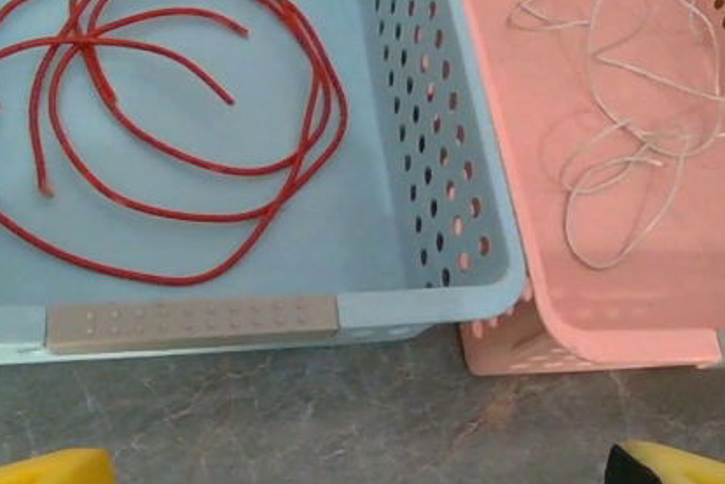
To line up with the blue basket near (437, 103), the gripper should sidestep right.
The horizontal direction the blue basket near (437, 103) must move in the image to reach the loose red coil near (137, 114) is left.
